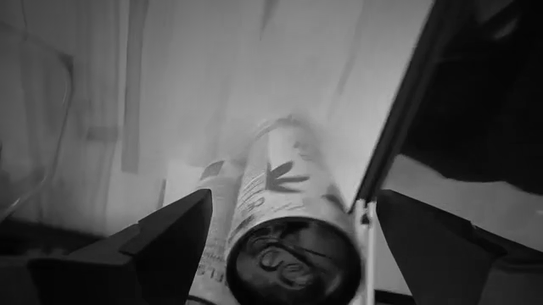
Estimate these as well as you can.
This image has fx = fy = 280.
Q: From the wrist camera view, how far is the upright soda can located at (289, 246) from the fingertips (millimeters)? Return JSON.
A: {"answer_mm": 17}
